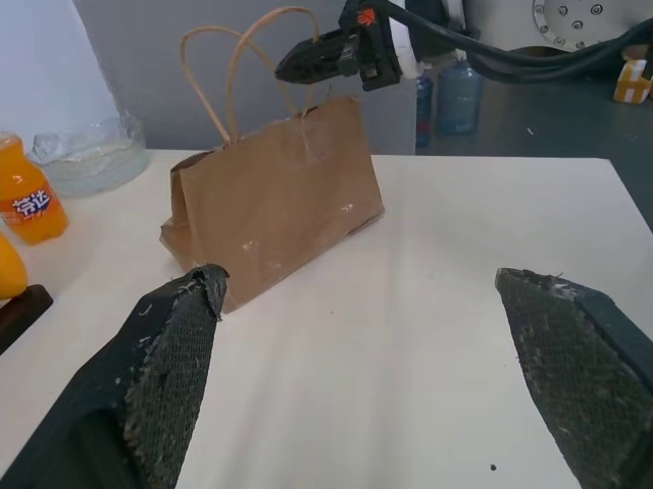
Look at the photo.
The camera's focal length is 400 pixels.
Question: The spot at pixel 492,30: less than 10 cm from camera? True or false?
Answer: False.

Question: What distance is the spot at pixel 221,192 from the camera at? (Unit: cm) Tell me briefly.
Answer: Approximately 32.3 cm.

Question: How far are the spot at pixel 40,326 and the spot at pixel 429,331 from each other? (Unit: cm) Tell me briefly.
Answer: ~35.0 cm

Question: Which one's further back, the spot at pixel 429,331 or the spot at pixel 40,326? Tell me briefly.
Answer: The spot at pixel 40,326 is farther.

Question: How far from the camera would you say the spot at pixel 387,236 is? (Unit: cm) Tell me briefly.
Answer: It's about 41.5 cm away.

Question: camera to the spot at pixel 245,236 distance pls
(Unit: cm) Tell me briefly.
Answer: It's 34.6 cm away.

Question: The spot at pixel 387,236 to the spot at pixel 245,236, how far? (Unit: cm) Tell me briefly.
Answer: They're about 14.9 cm apart.

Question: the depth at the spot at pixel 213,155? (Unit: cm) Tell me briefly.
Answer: Roughly 31.1 cm from the viewpoint.

